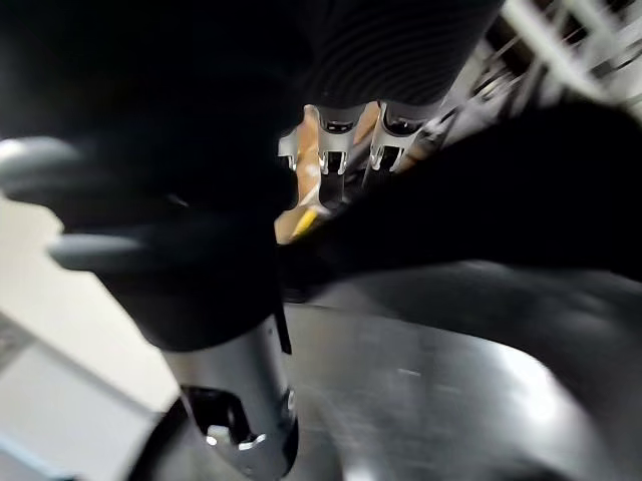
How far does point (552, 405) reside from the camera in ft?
0.33

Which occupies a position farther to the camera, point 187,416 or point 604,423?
point 187,416

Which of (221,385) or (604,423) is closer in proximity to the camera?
(221,385)

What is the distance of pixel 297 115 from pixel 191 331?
0.159ft

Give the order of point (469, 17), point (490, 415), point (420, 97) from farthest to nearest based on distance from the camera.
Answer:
point (490, 415) → point (420, 97) → point (469, 17)

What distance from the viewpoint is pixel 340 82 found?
0.211 feet

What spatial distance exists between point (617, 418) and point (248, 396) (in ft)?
0.49

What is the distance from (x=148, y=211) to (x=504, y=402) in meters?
0.12

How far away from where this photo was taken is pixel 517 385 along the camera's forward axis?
0.10 m

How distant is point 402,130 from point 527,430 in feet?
0.42

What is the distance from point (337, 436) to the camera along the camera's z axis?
0.12 meters

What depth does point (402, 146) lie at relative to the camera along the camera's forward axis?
0.13 metres

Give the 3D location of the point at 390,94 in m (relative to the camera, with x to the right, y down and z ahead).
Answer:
(0.018, -0.036, 0.070)

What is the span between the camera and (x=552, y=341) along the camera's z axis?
10.9 cm

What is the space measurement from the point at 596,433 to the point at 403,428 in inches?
2.97

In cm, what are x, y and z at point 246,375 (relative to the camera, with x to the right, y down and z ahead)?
(-1.6, 2.9, 7.1)

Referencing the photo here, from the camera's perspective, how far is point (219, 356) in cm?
6.6

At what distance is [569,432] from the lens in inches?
4.60

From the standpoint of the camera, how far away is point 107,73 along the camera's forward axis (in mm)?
39

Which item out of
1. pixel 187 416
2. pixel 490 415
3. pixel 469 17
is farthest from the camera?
pixel 187 416

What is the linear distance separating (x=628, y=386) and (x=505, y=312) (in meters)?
0.07

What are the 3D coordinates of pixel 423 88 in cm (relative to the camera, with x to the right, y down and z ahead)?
(2.5, -3.6, 6.7)

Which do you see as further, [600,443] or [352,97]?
[600,443]
